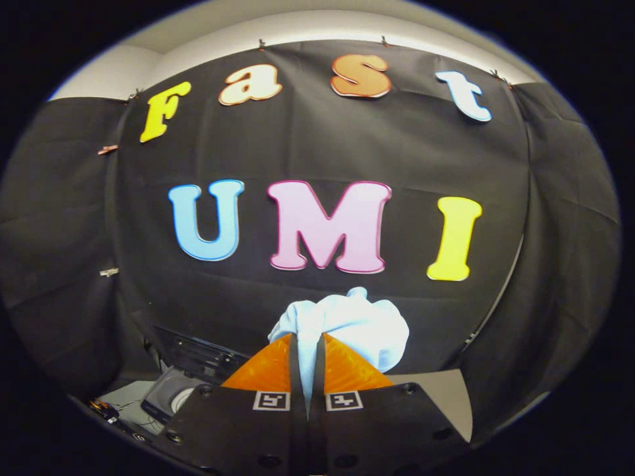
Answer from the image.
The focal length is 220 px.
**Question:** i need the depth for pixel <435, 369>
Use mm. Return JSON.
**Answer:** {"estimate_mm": 709}

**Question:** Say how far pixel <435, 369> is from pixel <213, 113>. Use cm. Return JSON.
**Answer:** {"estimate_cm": 155.2}

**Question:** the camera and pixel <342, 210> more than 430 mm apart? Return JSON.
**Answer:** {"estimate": true}

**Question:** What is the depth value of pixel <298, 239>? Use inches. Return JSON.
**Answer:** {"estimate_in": 26.4}

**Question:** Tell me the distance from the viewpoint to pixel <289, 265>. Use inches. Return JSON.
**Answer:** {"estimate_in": 27.3}

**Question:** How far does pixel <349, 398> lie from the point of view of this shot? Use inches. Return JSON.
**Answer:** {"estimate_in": 2.4}

